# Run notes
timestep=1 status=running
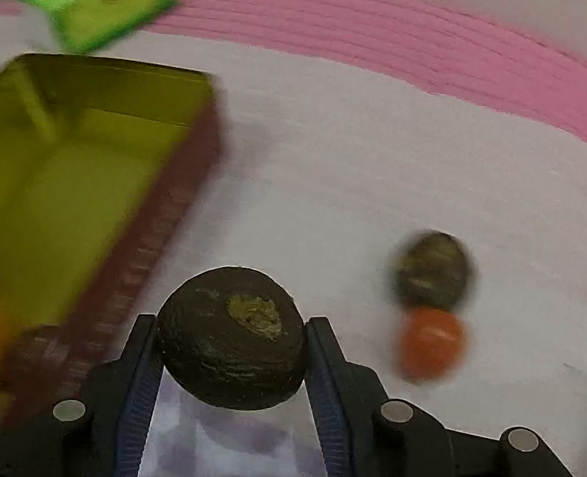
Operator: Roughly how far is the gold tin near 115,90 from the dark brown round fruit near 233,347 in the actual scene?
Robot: about 233 mm
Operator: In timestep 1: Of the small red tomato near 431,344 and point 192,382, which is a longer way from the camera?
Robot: the small red tomato near 431,344
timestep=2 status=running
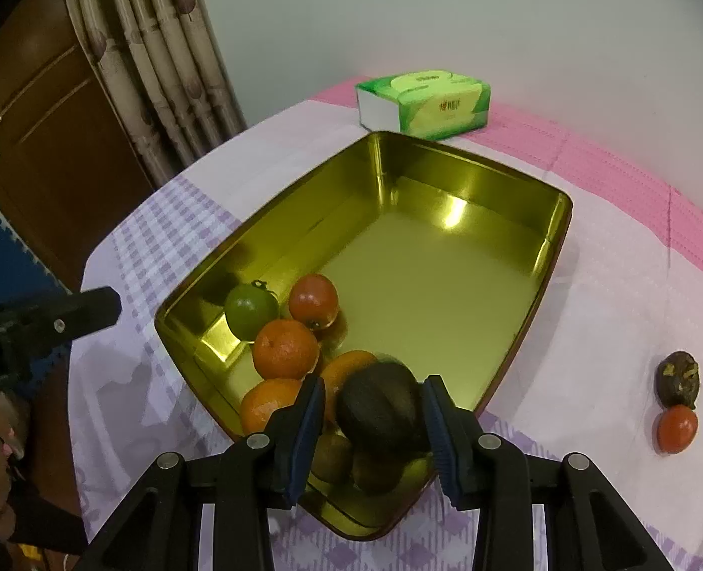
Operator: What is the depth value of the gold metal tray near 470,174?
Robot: about 220 mm
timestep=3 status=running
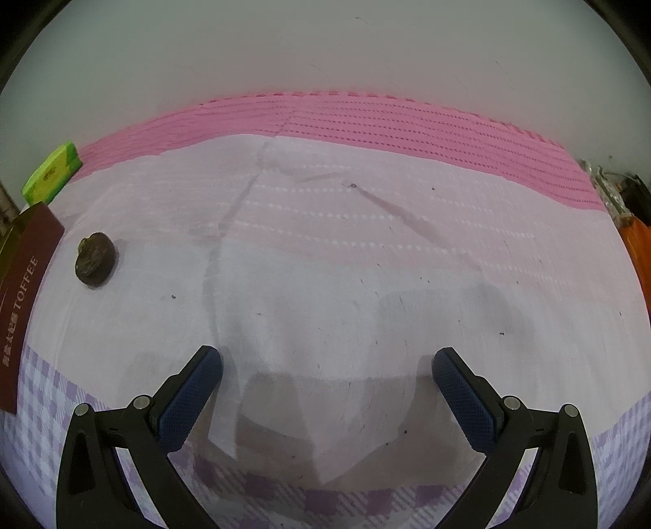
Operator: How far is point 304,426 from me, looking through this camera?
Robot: about 94 mm
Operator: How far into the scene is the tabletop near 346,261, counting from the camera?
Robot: about 137 mm
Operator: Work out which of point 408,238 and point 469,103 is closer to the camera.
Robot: point 408,238
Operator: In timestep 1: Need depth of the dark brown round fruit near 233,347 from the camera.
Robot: about 102 mm
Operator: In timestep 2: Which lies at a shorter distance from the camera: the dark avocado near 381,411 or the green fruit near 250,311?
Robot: the dark avocado
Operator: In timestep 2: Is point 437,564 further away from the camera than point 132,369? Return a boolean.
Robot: false
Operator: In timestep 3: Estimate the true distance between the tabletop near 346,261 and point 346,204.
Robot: about 43 mm
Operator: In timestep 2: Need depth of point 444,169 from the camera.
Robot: about 234 mm
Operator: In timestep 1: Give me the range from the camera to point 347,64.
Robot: about 319 mm
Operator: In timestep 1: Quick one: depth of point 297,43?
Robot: about 336 mm
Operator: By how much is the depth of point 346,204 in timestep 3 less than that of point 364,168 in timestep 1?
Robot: 101 mm
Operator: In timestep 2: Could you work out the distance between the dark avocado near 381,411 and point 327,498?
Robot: about 78 mm
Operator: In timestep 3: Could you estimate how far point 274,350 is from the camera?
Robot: about 110 mm
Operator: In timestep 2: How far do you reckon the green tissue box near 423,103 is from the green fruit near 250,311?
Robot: about 260 mm
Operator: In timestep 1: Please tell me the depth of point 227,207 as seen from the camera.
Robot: about 241 mm
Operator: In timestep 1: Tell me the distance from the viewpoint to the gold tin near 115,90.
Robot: about 267 mm
